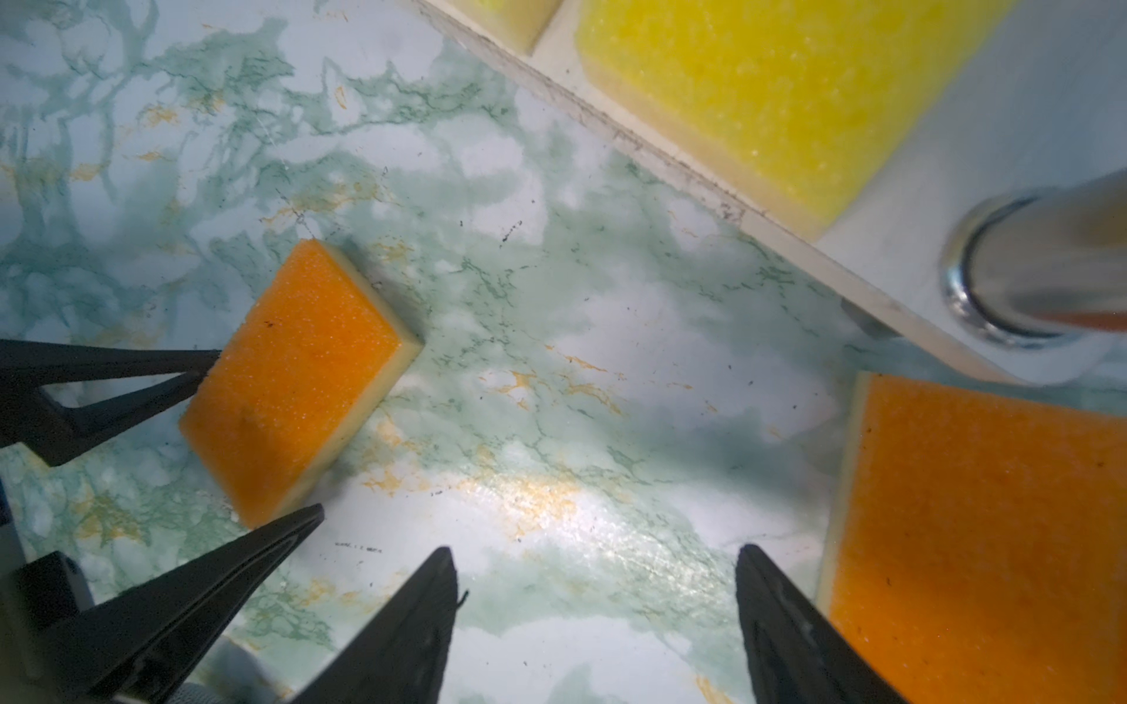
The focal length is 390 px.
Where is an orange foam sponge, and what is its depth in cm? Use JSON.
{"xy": [319, 353], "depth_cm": 17.9}
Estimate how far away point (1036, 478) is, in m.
0.116
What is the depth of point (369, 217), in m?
0.197
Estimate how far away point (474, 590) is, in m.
0.181
